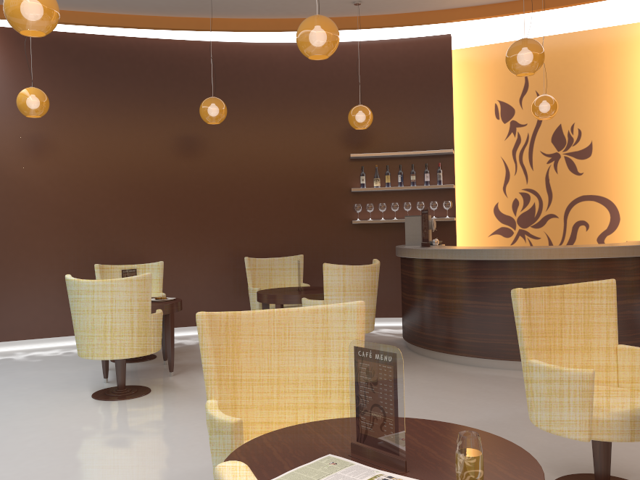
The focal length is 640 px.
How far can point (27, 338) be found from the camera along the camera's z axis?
761 centimetres

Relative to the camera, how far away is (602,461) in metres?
3.11

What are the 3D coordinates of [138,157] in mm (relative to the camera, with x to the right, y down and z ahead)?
(-2297, -1039, 8077)

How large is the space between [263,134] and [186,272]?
208 centimetres

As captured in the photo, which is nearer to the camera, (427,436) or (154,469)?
(427,436)

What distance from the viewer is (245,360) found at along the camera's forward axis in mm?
2723

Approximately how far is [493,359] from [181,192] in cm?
445

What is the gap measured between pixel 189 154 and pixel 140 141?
62cm

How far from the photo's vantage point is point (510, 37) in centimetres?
892

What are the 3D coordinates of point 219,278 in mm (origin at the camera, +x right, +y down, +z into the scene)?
(-1313, 499, 8407)

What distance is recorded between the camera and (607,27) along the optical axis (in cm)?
834

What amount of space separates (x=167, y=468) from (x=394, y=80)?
627cm

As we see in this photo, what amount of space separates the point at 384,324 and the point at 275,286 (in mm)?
1784

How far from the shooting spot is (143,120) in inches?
319

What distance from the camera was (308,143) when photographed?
859 centimetres

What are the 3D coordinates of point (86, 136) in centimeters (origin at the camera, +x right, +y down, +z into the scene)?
(-287, -127, 786)

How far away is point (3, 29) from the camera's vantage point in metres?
7.48

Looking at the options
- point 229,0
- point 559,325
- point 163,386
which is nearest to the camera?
point 559,325

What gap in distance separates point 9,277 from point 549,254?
598cm

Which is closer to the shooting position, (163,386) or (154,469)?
(154,469)

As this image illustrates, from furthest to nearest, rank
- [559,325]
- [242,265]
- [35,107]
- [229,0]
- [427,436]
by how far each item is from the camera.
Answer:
1. [242,265]
2. [229,0]
3. [35,107]
4. [559,325]
5. [427,436]

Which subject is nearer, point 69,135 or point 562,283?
point 562,283

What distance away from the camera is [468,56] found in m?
9.08
